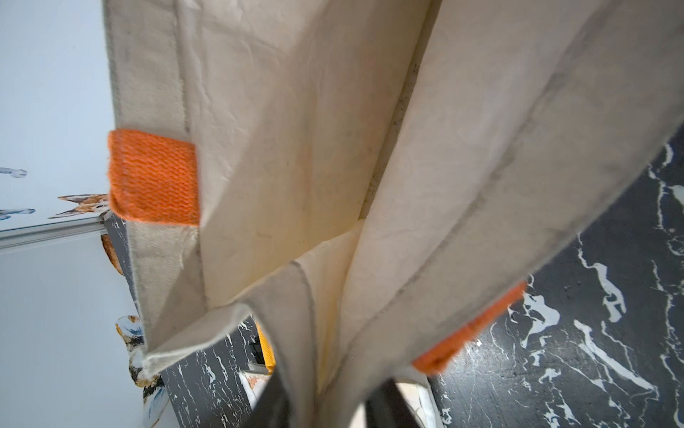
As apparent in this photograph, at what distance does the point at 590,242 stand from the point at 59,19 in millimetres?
497

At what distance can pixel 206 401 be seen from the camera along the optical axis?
1.844 feet

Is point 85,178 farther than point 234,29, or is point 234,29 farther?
point 85,178

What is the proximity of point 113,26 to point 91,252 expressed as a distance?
2.679ft

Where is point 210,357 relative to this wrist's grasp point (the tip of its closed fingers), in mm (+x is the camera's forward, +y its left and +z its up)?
(426, 266, -234)

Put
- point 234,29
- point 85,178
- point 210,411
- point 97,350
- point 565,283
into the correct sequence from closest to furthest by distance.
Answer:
point 234,29 → point 565,283 → point 85,178 → point 210,411 → point 97,350

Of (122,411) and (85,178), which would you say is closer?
(85,178)

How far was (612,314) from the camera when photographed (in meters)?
0.217

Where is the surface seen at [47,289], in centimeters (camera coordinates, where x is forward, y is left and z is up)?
(57.4, 68.4, -16.2)

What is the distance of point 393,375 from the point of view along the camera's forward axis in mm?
65

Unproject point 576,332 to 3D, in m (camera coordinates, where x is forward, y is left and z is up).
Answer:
(0.231, -0.237, -0.105)

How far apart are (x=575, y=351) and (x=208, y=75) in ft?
1.225

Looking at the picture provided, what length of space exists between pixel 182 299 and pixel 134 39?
0.111 metres

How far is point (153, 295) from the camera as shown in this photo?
11.1 centimetres

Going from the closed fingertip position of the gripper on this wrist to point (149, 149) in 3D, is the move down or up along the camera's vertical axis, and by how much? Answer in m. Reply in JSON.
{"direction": "up", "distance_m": 0.079}

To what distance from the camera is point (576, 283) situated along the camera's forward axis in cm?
22.5

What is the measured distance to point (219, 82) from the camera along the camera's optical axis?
0.125 metres

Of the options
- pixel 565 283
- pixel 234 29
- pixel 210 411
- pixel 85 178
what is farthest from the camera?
pixel 210 411

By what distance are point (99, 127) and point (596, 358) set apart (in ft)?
2.107

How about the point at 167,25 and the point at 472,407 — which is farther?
the point at 472,407

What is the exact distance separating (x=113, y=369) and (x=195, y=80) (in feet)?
2.773

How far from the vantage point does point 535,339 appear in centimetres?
24.7

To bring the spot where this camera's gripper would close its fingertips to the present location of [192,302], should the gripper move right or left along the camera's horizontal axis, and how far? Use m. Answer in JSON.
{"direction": "left", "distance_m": 0.072}

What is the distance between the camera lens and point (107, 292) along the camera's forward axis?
663mm

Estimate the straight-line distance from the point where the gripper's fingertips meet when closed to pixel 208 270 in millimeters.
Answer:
79

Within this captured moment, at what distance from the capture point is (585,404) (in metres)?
0.238

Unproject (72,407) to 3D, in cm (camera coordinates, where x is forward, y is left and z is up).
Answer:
(55.5, 60.5, -41.3)
